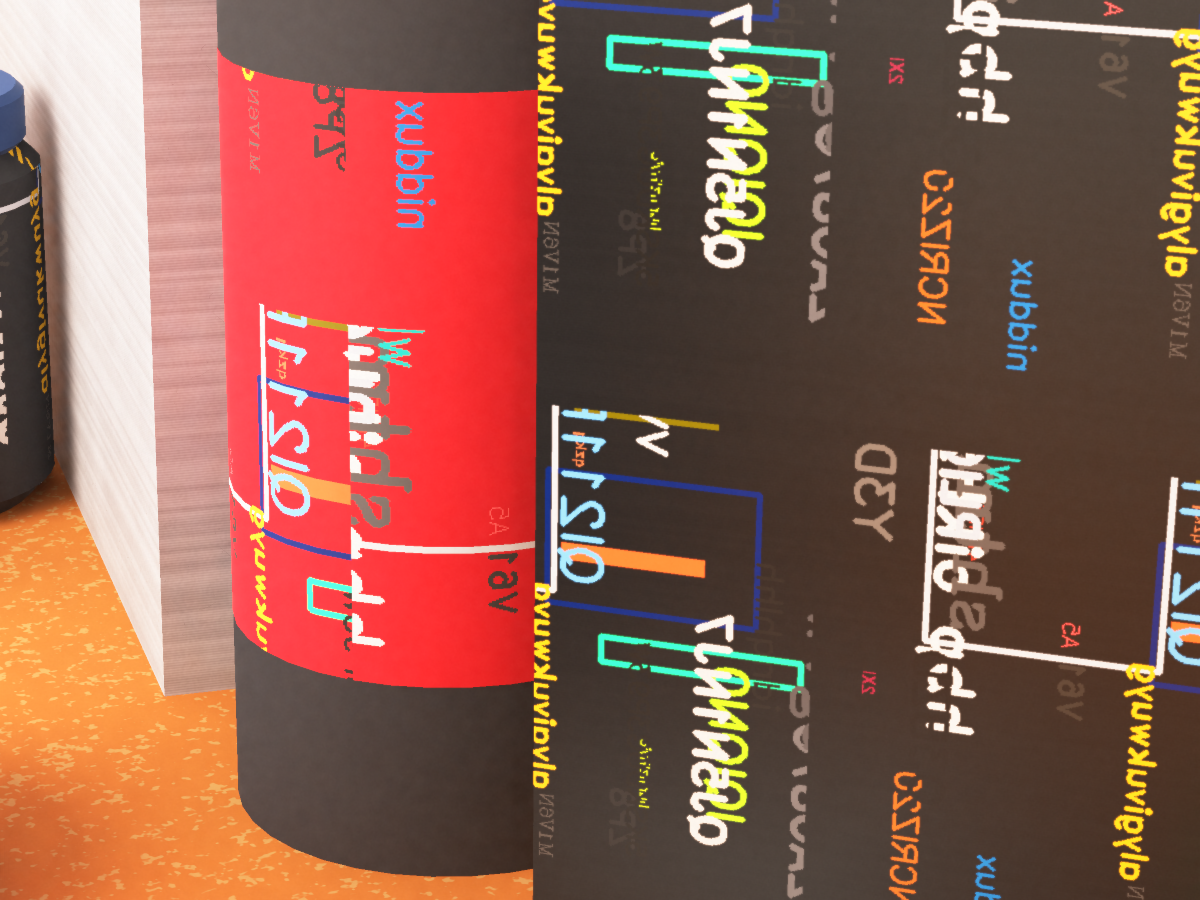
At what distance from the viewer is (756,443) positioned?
435 millimetres

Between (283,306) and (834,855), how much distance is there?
0.558 feet

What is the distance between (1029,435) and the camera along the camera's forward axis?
42.2cm

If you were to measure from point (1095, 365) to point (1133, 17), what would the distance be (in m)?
0.048

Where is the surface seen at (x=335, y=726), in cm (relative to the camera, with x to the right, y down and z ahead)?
(-5.1, 5.3, 58.5)

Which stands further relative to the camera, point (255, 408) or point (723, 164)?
point (255, 408)

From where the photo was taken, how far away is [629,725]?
456mm

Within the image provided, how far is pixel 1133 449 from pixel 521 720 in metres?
0.194

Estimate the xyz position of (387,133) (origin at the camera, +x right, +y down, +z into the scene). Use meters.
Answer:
(-0.038, -0.057, 0.543)

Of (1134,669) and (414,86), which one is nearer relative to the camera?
(1134,669)

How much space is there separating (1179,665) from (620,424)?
0.285ft

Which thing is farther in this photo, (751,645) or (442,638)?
(442,638)

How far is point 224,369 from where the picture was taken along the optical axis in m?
0.651

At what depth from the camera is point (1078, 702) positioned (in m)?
0.432

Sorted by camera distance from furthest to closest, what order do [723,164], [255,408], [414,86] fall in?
[255,408] → [414,86] → [723,164]

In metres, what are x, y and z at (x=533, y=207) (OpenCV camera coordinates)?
(-0.012, -0.044, 0.550)

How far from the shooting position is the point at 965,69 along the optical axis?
0.409 metres

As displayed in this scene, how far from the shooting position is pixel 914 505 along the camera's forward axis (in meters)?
0.431

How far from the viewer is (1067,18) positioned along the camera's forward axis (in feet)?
1.321

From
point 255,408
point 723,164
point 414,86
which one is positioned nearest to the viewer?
point 723,164

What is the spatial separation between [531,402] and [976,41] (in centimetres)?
17.3

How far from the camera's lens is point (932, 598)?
434mm

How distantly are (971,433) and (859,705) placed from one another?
0.046 meters
